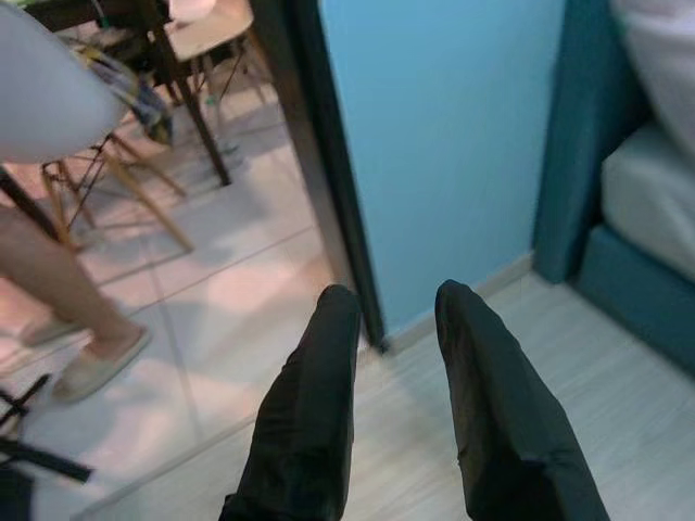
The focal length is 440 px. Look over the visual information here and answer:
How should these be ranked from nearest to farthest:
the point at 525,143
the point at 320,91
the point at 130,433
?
1. the point at 320,91
2. the point at 525,143
3. the point at 130,433

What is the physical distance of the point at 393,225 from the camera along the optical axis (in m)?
0.78

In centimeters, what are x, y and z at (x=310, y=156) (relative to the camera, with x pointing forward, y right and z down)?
(71.1, -6.7, -16.5)

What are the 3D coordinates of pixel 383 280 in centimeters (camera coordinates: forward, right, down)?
(85.4, 6.1, 4.0)

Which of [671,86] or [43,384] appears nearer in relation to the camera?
[671,86]

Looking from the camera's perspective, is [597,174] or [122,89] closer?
[597,174]

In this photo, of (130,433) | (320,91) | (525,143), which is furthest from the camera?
(130,433)

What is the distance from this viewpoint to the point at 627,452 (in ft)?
2.52

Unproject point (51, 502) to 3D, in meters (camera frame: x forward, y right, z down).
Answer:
(0.893, -0.610, 0.492)

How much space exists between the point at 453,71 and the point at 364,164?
0.610ft

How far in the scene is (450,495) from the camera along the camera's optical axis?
0.77 m

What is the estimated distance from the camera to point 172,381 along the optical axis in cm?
105.7

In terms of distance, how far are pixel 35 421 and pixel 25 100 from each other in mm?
741

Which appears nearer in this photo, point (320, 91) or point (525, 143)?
point (320, 91)

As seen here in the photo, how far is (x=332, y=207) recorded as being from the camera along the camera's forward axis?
2.413 ft

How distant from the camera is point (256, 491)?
0.279 ft

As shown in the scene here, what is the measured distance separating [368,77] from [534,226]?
0.56m

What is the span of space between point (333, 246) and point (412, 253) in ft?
0.49

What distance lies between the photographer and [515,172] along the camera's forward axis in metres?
0.84

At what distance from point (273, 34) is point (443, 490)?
78.0 centimetres

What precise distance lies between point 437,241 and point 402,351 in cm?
28.5

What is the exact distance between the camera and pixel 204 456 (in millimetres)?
908

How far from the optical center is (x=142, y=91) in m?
1.22
